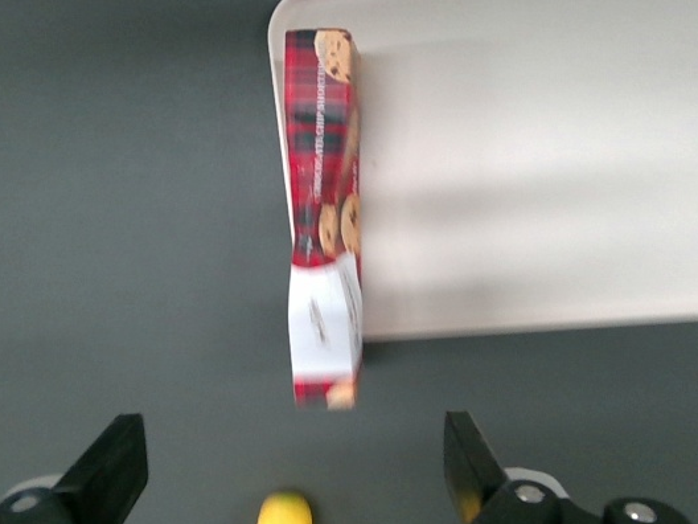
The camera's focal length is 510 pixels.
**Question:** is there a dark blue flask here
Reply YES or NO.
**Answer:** NO

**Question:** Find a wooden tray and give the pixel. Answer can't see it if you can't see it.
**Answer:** can't see it

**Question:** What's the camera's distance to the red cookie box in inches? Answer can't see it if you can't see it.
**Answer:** 11.4 inches

